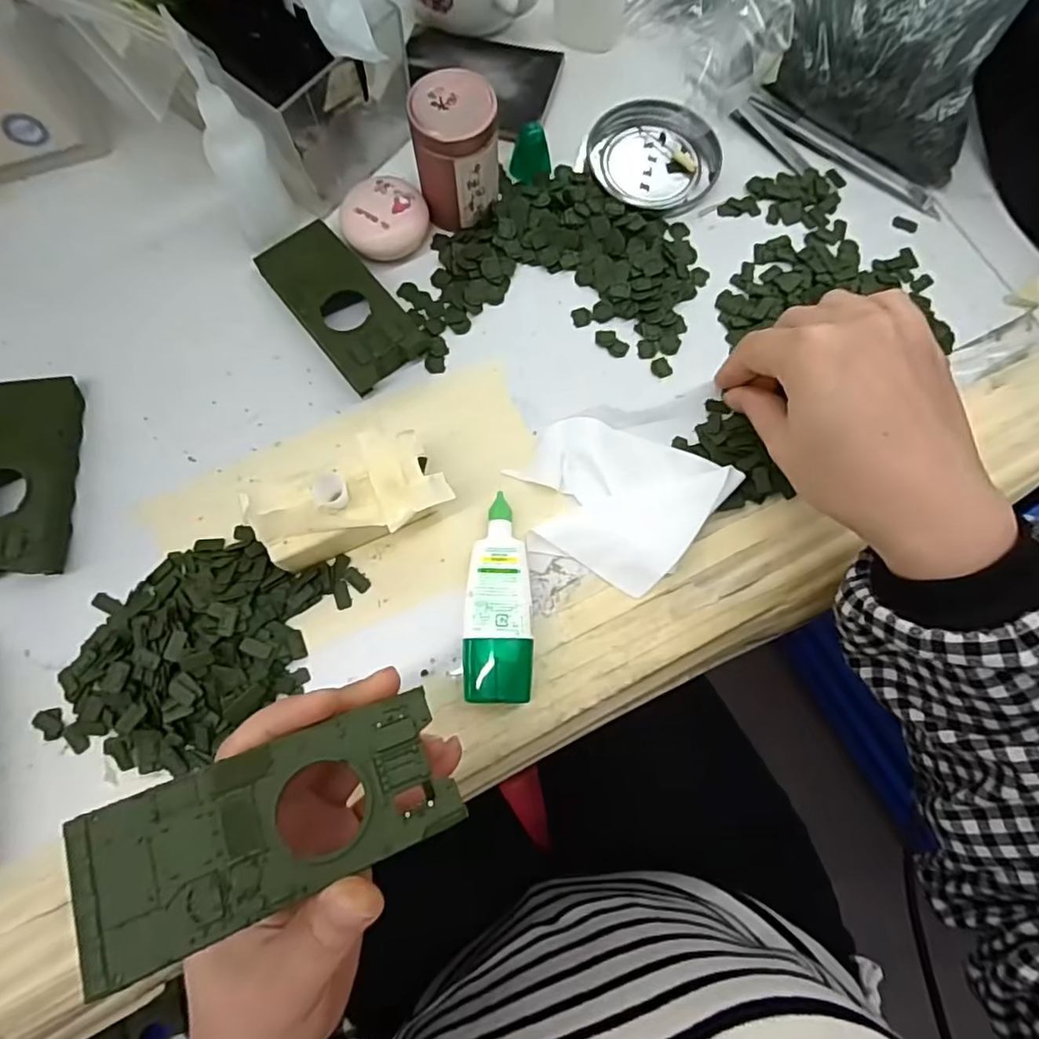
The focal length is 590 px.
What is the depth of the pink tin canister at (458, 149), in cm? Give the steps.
Opposite edges: (451, 67), (455, 231)
Actual size ≈ 8.9 cm
Size in pixels = √((455 − 451)² + (231 − 67)²) = 164 px
Depth = focal length × actual size / size in pixels = 590 × 8.9 / 164 = 32.0 cm
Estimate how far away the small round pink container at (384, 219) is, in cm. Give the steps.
Opposite edges: (338, 219), (429, 219)
Actual size ≈ 5.1 cm
Size in pixels = 429 − 338 = 91 px
Depth = focal length × actual size / size in pixels = 590 × 5.1 / 91 = 33.1 cm
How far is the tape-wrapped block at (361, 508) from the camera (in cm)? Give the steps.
Opposite edges: (257, 539), (425, 459)
Actual size ≈ 9.0 cm
Size in pixels = √((425 − 257)² + (539 − 459)²) = 186 px
Depth = focal length × actual size / size in pixels = 590 × 9.0 / 186 = 28.5 cm
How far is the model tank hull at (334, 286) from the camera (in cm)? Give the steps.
Opposite edges: (287, 236), (396, 371)
Actual size ≈ 9.5 cm
Size in pixels = √((396 − 287)² + (371 − 236)²) = 174 px
Depth = focal length × actual size / size in pixels = 590 × 9.5 / 174 = 32.2 cm
